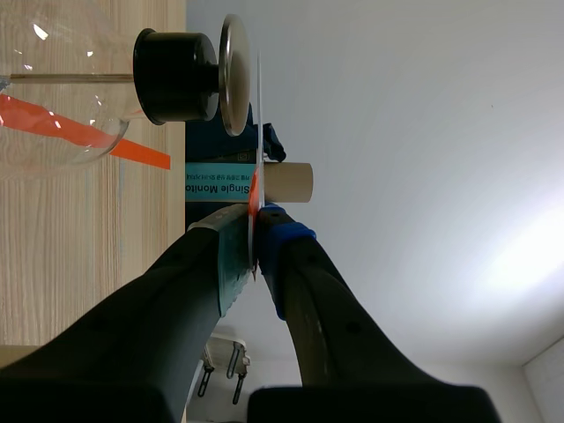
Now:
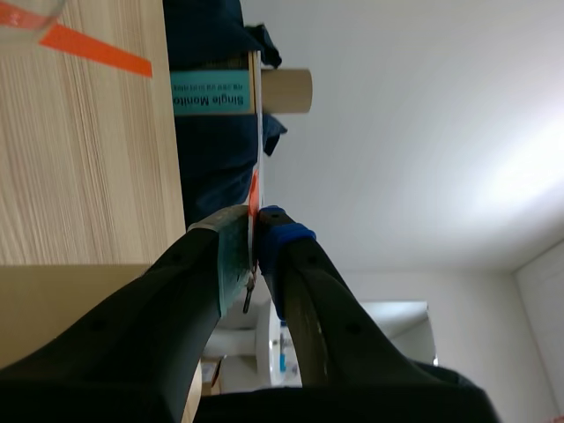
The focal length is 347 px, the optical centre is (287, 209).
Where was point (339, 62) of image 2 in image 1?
[337, 154]
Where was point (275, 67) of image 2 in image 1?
[279, 161]
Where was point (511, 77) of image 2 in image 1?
[496, 172]
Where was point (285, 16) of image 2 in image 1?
[289, 114]
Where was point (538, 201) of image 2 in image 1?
[537, 289]
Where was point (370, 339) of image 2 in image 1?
on the gripper
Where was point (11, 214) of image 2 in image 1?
[36, 295]
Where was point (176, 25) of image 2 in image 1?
[194, 125]
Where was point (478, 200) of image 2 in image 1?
[477, 287]
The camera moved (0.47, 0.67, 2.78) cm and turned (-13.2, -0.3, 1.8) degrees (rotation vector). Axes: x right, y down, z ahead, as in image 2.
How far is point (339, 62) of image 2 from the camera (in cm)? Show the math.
Same point in image 1: (337, 154)
Lens distortion: small
Without the rotation = (337, 154) rotated by (13.2, 0.3, -1.8) degrees = (339, 66)
Disparity in y = 66 - 62 = 4 px, too small to triangulate
Depth ≈ 113.3 cm
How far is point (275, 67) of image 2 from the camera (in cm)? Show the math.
Same point in image 1: (279, 161)
Lens distortion: small
Without the rotation = (279, 161) rotated by (13.2, 0.3, -1.8) degrees = (277, 76)
Disparity in y = 76 - 67 = 9 px, too small to triangulate
Depth ≈ 59.9 cm
